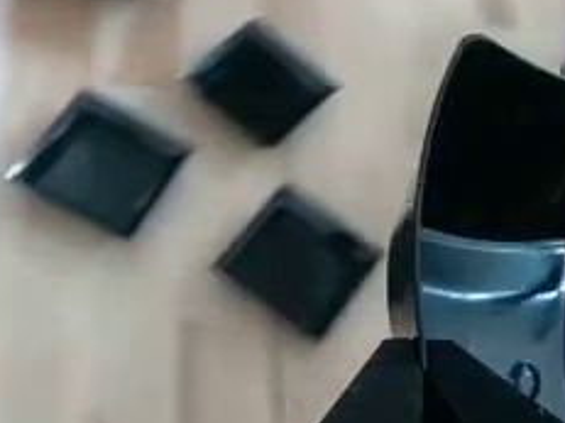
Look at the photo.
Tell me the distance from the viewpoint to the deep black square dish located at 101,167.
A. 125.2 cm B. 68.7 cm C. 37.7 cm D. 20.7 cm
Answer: C. 37.7 cm
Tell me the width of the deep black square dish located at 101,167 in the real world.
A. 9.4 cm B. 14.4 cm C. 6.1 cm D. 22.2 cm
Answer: C. 6.1 cm
